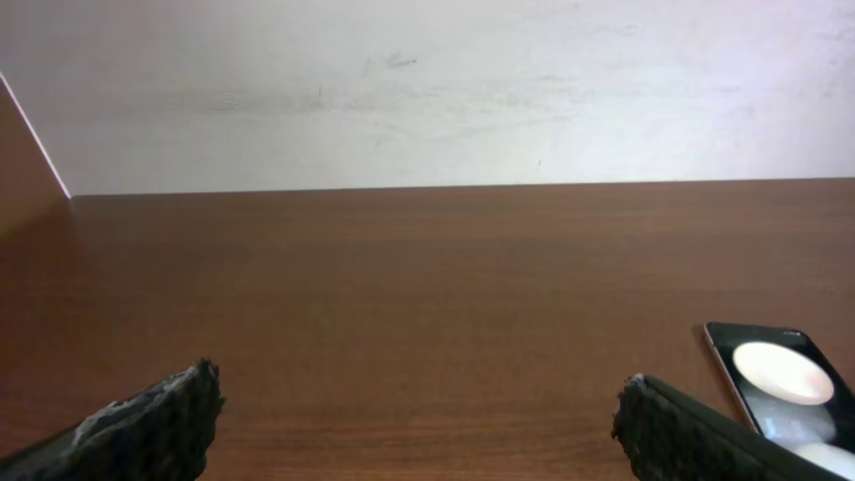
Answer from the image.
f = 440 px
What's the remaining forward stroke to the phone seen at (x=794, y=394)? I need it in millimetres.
142 mm

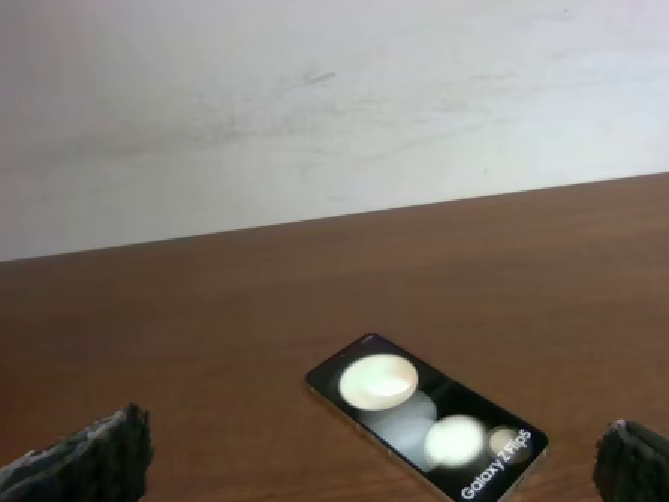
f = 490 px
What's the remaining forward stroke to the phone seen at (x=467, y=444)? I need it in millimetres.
145 mm

